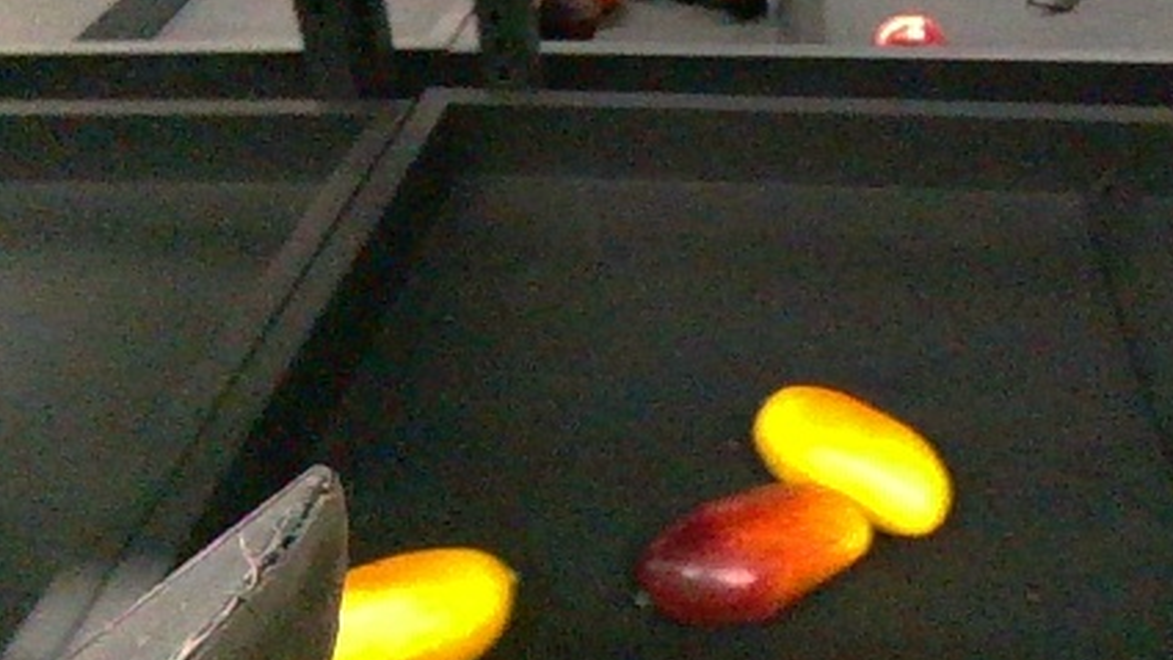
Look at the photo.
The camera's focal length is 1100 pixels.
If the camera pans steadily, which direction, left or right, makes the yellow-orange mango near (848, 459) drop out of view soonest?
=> left
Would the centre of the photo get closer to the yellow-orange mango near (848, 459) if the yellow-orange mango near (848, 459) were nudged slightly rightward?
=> no
